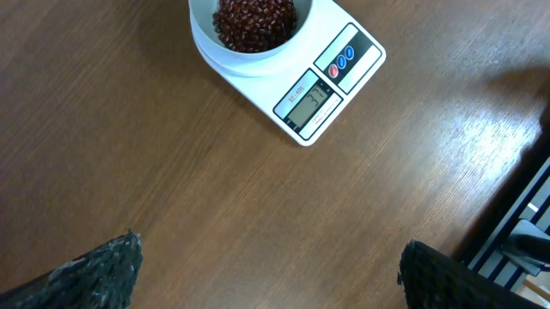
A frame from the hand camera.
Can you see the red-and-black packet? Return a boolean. False
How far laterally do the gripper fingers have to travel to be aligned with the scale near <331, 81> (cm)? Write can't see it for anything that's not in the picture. right 6.6
